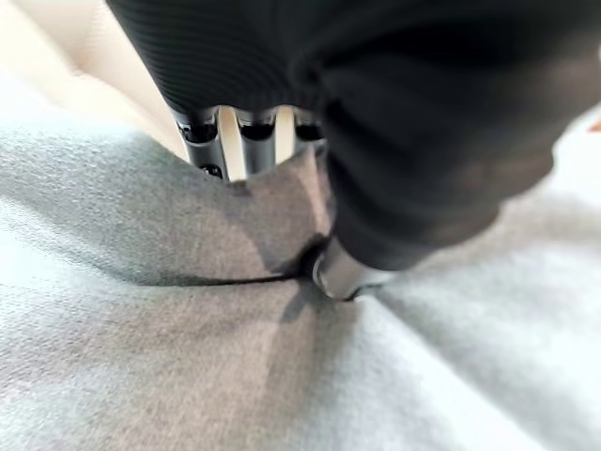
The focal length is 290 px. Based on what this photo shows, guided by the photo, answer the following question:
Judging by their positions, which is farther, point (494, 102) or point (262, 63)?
point (262, 63)

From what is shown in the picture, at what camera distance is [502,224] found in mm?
135

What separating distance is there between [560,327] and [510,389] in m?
0.032

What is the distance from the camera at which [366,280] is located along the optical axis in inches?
3.75

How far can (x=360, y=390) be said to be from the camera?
9.9 cm

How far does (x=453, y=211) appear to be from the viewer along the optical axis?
6.3 centimetres

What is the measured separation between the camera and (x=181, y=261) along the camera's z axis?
0.086 meters

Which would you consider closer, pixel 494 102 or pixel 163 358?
pixel 494 102

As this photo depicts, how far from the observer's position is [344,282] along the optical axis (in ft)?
0.314

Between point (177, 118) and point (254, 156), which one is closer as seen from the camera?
point (177, 118)

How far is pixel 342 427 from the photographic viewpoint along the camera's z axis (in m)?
0.094

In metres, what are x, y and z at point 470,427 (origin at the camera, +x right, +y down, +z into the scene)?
(0.053, 0.059, 0.095)

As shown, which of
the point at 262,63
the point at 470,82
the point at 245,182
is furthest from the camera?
the point at 245,182

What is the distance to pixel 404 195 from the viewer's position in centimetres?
6.2

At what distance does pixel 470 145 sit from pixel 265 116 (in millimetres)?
67

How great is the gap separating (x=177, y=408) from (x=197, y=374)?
1.0 cm

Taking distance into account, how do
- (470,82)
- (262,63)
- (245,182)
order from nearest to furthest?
(470,82) → (262,63) → (245,182)

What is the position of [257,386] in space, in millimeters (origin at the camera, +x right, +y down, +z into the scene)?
(-16, 47, 97)

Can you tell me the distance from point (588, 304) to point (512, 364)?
4.1cm

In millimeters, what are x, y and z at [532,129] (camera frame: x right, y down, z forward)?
(36, -18, 47)

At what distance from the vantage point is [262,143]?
0.381 feet

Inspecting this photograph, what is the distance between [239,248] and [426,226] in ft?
0.175

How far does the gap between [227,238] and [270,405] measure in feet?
0.185
